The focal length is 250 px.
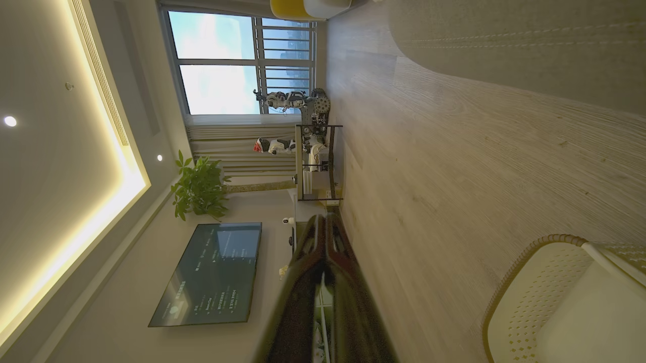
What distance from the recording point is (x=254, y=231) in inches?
114.89

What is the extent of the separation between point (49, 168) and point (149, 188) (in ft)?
4.610

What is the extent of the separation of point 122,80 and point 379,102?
3.326 meters

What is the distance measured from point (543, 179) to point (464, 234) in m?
0.304

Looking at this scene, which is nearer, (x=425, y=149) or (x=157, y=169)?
(x=425, y=149)

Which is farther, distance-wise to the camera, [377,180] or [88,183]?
[88,183]

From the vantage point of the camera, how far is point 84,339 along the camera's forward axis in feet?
6.705

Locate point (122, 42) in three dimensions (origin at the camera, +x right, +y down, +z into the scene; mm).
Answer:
(-2437, -1712, 2976)

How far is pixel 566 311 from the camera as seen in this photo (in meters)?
0.399

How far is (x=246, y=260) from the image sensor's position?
256.4 centimetres

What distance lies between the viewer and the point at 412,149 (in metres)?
1.058

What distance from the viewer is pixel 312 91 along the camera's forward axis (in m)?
3.570

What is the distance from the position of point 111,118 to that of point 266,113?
1.994 meters

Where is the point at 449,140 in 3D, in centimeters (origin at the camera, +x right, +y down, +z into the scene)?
(40.7, -13.4, 80.4)

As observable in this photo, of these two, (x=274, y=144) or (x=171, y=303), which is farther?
(x=274, y=144)

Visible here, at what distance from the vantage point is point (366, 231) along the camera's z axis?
185.6 cm

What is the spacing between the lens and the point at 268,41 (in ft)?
11.739
